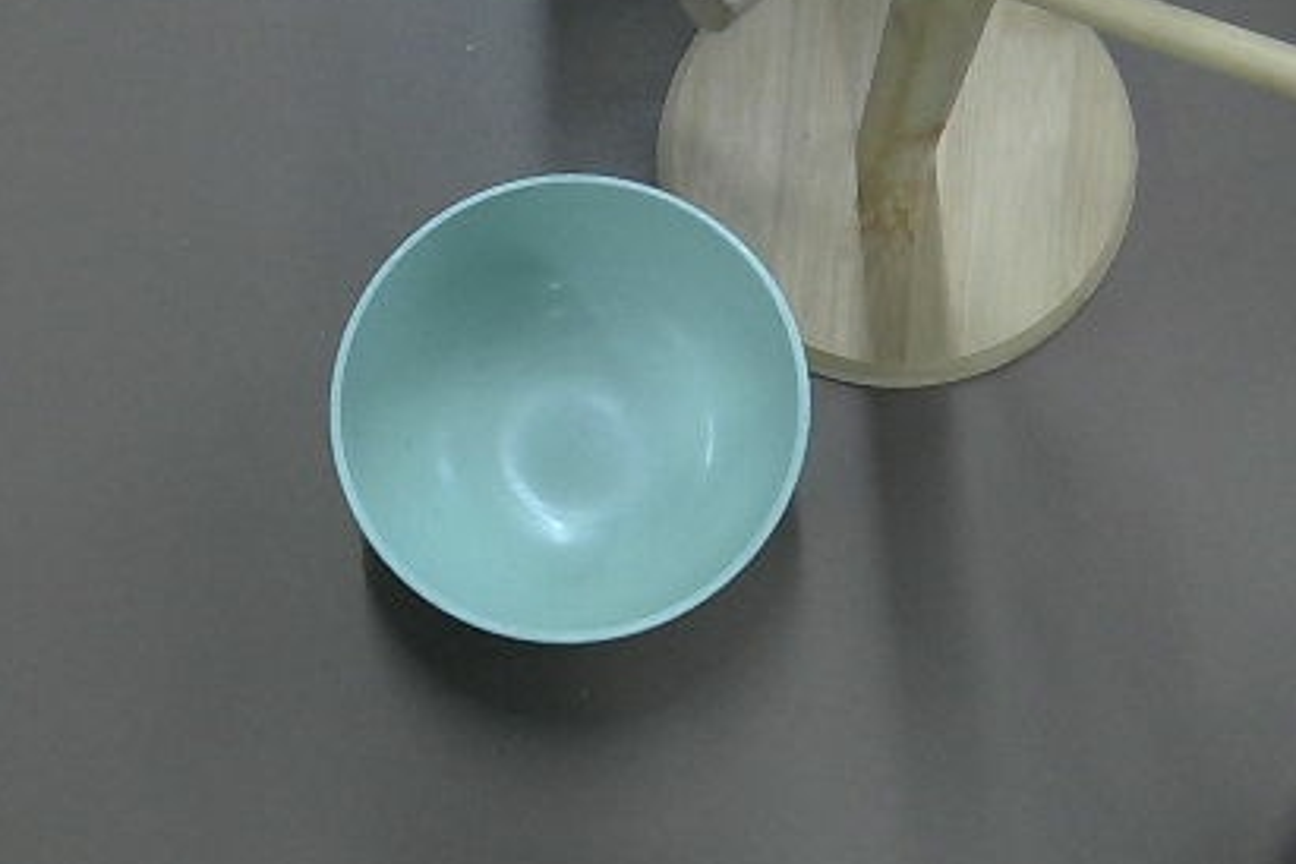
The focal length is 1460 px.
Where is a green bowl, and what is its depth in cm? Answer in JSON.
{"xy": [569, 370], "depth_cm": 46.2}
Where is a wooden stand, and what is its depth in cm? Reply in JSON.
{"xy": [912, 134], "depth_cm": 42.5}
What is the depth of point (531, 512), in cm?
45.6
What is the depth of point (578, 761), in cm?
44.8
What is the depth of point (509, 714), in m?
0.45
